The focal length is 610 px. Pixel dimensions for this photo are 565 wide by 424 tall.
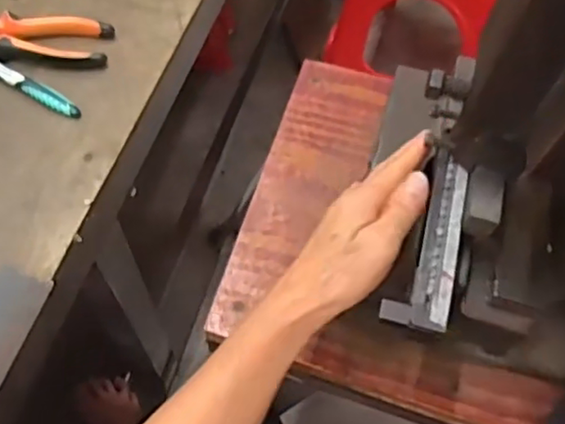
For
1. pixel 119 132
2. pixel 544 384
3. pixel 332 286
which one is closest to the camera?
pixel 332 286

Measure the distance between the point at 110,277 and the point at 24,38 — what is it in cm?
24.8

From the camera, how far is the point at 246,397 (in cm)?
36.3

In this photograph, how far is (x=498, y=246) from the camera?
439mm

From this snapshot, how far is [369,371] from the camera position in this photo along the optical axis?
0.49 metres

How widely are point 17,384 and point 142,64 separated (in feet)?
0.98

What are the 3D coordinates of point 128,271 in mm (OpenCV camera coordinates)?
(-172, 64, 677)

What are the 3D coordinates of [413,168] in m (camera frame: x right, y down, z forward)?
(0.086, -0.030, 0.414)

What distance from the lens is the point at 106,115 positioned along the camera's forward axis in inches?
21.28

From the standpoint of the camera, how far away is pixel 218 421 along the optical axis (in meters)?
0.35

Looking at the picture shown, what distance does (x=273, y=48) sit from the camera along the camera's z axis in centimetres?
132.1

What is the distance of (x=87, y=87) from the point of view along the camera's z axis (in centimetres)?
55.0

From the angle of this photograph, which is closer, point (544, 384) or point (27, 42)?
point (544, 384)

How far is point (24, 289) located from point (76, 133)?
0.485 feet

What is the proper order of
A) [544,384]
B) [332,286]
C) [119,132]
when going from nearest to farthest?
[332,286], [544,384], [119,132]

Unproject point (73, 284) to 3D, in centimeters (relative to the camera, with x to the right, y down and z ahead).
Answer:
(-17.7, 6.0, 51.2)

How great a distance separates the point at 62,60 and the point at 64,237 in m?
0.18

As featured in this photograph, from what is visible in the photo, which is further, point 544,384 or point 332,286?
point 544,384

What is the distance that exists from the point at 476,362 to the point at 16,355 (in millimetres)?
340

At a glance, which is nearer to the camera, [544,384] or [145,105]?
[544,384]

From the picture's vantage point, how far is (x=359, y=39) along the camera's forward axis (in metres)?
1.18

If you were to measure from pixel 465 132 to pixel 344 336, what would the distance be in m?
0.19

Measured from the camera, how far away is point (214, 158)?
3.760ft
